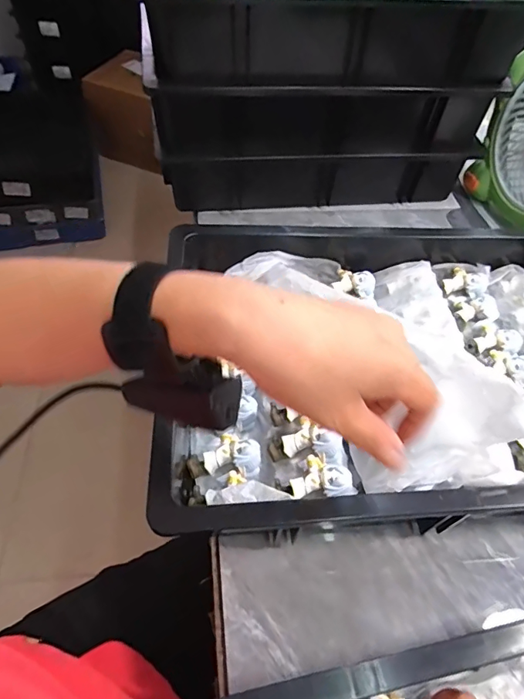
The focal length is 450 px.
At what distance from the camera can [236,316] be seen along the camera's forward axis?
193 millimetres

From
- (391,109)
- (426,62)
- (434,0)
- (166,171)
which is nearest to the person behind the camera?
(434,0)

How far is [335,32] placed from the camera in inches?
17.49

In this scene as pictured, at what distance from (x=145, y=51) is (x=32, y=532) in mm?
1227

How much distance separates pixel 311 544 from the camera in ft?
1.239

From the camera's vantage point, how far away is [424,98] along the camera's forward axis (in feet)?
1.689

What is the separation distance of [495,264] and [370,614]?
39.9 cm

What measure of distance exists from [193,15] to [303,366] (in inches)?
15.80

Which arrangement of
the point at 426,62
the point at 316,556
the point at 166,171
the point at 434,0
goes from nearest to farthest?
the point at 316,556 → the point at 434,0 → the point at 426,62 → the point at 166,171

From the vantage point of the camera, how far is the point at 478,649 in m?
0.263

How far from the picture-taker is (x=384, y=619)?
34.6 cm

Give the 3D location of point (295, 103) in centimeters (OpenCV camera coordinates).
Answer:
(3.8, -27.5, 50.7)

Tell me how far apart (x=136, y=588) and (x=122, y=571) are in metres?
0.026

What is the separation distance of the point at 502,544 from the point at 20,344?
0.408m

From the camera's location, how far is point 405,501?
0.311m

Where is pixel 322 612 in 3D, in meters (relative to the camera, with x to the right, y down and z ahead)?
(0.047, 0.203, 0.350)

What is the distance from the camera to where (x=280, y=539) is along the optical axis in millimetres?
381

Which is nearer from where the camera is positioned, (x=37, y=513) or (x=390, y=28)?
(x=390, y=28)

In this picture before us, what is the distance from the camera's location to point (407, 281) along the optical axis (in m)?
0.490

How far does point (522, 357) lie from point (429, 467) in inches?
6.99

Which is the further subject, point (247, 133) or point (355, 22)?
point (247, 133)

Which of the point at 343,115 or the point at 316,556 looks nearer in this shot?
the point at 316,556

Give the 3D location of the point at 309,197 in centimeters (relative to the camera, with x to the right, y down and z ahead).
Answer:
(6.8, -21.5, 64.2)
